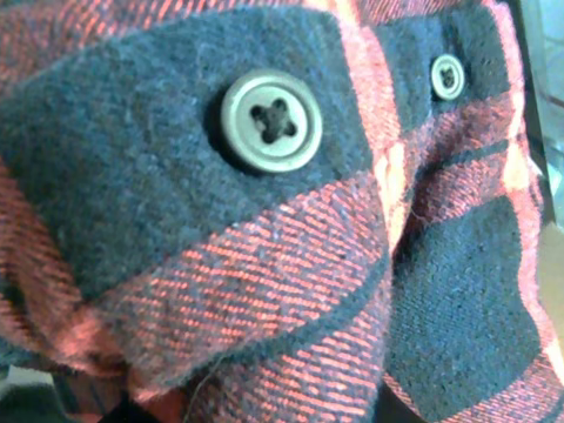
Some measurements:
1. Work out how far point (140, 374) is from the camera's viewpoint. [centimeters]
5.6 centimeters
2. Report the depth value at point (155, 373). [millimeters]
55 millimeters
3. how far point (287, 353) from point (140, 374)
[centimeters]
2.2 centimeters
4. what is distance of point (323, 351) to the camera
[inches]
2.4 inches
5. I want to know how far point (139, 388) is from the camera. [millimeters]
57 millimeters
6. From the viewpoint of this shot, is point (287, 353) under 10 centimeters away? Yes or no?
yes
